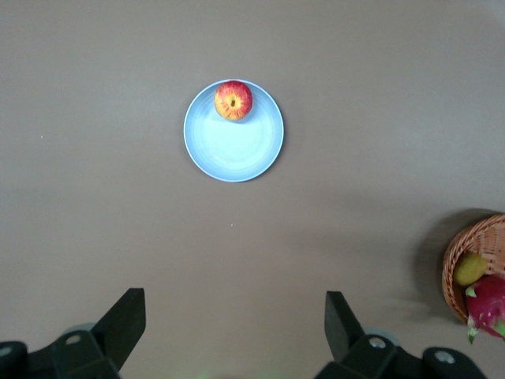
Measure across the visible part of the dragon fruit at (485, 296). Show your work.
True size ≈ 9.7 cm
Opposite edges: (485, 276), (485, 331)
Size in the image = 331 - 276 = 55 px
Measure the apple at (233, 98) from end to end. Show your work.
True size ≈ 7.1 cm
Opposite edges: (233, 80), (233, 120)
Size in the image = 120 - 80 = 40 px
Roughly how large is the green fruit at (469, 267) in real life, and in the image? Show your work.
True size ≈ 6.5 cm
Opposite edges: (456, 281), (481, 256)
Size in the image = √((481 - 456)² + (281 - 256)²) = 35 px
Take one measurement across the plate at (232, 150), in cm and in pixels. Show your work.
True size ≈ 19.9 cm
Opposite edges: (184, 130), (283, 130)
Size in the image = 283 - 184 = 99 px
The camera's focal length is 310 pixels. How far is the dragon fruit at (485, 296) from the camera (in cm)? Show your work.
Distance from the camera = focal length · true size / size in the image = 310 · 9.7 / 55 = 54.7 cm
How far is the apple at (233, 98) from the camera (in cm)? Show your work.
Distance from the camera = focal length · true size / size in the image = 310 · 7.1 / 40 = 55.0 cm
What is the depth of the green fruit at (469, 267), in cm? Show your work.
Distance from the camera = focal length · true size / size in the image = 310 · 6.5 / 35 = 57.6 cm
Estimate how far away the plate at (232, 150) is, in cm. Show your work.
Distance from the camera = focal length · true size / size in the image = 310 · 19.9 / 99 = 62.3 cm
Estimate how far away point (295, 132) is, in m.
0.62
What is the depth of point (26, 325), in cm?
72.5
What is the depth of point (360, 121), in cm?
60.7
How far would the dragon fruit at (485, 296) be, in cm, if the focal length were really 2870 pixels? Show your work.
Distance from the camera = focal length · true size / size in the image = 2870 · 9.7 / 55 = 506.2 cm
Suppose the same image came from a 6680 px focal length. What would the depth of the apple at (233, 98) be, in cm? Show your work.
Distance from the camera = focal length · true size / size in the image = 6680 · 7.1 / 40 = 1185.7 cm
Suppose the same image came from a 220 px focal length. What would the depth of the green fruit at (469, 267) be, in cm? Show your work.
Distance from the camera = focal length · true size / size in the image = 220 · 6.5 / 35 = 40.9 cm
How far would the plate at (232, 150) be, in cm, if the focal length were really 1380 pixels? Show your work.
Distance from the camera = focal length · true size / size in the image = 1380 · 19.9 / 99 = 277.4 cm
